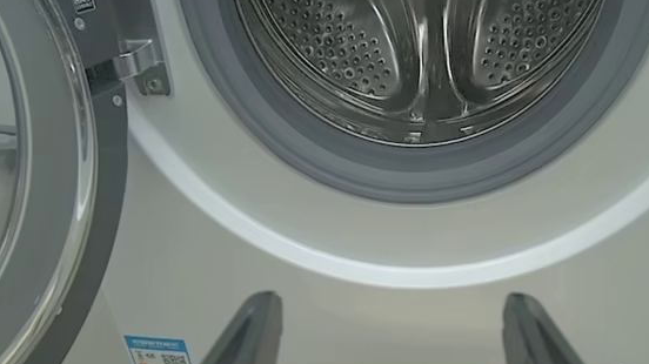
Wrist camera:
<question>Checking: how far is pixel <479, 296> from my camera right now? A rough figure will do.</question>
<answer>Approx. 0.49 m.</answer>
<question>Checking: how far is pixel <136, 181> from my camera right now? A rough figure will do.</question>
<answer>Approx. 0.49 m.</answer>
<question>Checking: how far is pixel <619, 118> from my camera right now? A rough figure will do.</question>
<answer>Approx. 0.40 m.</answer>
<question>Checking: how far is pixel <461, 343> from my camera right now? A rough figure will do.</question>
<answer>Approx. 0.52 m.</answer>
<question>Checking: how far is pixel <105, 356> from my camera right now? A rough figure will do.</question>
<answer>Approx. 0.76 m.</answer>
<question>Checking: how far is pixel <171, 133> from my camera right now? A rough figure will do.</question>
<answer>Approx. 0.48 m.</answer>
